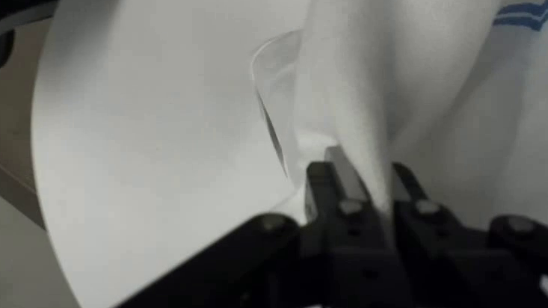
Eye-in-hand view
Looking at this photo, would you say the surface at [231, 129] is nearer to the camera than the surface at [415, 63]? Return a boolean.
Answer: false
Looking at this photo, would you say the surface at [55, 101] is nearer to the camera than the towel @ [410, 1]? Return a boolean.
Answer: false
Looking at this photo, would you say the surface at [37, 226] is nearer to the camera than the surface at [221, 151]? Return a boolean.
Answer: false
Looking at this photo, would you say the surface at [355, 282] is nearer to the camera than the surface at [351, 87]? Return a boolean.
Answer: true
